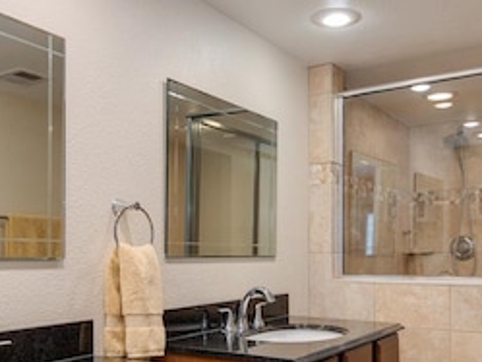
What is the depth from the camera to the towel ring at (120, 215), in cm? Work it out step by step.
Opposite edges: (117, 200), (117, 244)
True size parallel to the image plane ≈ 14.0 cm
Size in the image = 244 - 200 = 44 px
Focal length ≈ 580 px
Depth = focal length · true size / size in the image = 580 · 14.0 / 44 = 184.5 cm
